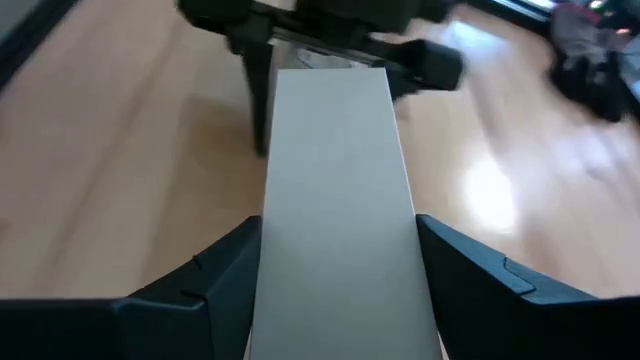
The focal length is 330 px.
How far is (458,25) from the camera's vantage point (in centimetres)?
46.5

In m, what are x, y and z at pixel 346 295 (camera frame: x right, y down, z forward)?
(0.007, 0.032, 0.089)

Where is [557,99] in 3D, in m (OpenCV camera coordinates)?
(0.335, -0.112, 0.450)

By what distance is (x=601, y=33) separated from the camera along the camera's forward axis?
21.29 inches

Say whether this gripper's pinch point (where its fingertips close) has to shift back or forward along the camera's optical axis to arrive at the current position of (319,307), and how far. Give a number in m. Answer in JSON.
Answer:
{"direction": "back", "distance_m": 0.022}

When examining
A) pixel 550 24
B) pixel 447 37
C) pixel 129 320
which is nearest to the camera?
pixel 129 320

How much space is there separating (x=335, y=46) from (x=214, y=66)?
116 millimetres

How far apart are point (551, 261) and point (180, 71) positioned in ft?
1.16

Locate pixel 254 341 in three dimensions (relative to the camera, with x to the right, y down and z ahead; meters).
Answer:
(-0.016, 0.041, 0.081)

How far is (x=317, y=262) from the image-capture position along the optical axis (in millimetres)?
94

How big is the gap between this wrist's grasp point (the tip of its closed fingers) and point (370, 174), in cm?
2.1

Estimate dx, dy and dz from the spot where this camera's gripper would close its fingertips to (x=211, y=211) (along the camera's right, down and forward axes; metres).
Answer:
(-0.079, 0.002, 0.093)

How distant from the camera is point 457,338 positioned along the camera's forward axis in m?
0.08

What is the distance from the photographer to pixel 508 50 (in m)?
0.48

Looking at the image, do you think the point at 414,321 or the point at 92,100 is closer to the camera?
the point at 414,321

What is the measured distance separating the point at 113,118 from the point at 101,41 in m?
0.08

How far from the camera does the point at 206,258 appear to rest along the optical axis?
2.85 inches

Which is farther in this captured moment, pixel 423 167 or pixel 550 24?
pixel 550 24

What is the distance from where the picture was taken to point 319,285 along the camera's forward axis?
9.0cm

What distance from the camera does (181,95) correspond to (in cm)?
23.9

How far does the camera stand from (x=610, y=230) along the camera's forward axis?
1.096 feet

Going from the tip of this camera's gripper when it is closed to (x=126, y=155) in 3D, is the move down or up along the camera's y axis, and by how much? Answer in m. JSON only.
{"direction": "up", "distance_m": 0.033}

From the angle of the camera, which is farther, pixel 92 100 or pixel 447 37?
pixel 447 37

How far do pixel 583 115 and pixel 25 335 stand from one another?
1.938 feet

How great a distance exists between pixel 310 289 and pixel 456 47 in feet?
1.44

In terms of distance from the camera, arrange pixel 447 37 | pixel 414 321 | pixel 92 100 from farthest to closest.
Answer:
pixel 447 37 > pixel 92 100 > pixel 414 321

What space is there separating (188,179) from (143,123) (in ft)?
0.17
